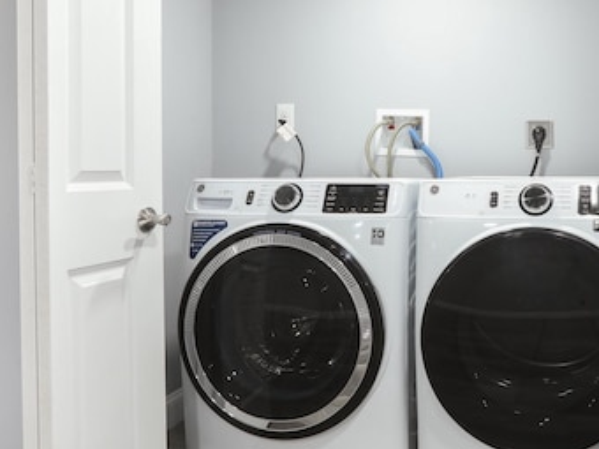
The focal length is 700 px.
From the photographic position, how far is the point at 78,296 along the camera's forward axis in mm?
1550

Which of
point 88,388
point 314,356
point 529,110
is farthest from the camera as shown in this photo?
point 529,110

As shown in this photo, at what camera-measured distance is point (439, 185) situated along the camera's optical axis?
198 centimetres

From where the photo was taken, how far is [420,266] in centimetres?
195

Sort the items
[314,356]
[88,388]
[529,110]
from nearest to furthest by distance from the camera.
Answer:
[88,388] → [314,356] → [529,110]

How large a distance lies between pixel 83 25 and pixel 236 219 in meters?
0.74

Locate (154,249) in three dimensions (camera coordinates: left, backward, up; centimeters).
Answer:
(36, -182, -6)

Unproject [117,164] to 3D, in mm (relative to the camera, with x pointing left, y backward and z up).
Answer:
(412, -1671, 139)

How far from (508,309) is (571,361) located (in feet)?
0.70

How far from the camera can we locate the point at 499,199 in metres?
1.90

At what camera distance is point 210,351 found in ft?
6.85

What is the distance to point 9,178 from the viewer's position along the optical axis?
1.80 metres

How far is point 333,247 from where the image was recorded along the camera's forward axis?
196 cm

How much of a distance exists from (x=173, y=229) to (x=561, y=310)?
1.49m

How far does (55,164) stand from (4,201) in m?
0.41

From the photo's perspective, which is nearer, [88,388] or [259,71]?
[88,388]

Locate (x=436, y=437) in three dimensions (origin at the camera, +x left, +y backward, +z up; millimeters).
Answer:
(-380, -1946, -590)

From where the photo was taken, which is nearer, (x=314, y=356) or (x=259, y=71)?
(x=314, y=356)

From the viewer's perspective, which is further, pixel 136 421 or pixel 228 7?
pixel 228 7

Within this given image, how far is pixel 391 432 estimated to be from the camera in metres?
1.96

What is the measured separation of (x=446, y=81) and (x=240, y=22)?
2.98ft

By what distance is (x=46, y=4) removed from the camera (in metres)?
1.43

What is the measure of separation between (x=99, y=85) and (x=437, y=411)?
121 centimetres
